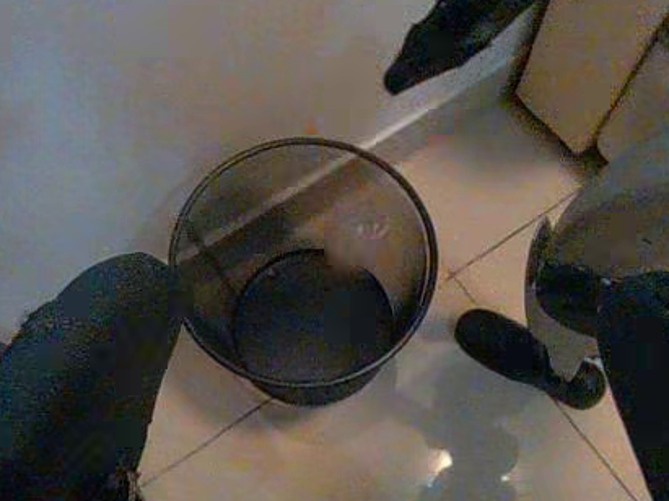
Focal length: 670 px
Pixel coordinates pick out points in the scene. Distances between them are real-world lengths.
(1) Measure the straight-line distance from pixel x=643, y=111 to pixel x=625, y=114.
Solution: around 3.2 centimeters
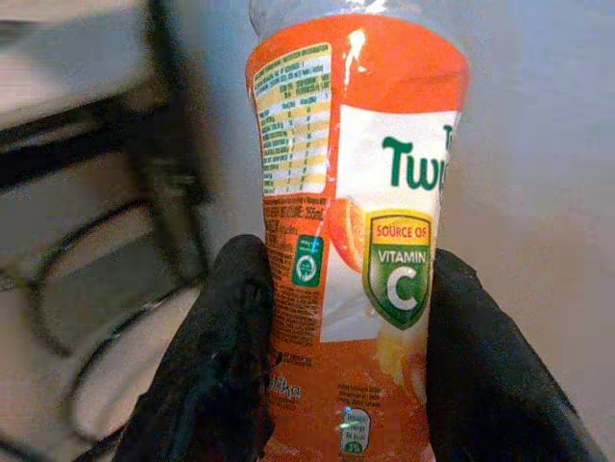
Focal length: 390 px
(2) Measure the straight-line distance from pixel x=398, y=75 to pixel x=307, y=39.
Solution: around 1.7 centimeters
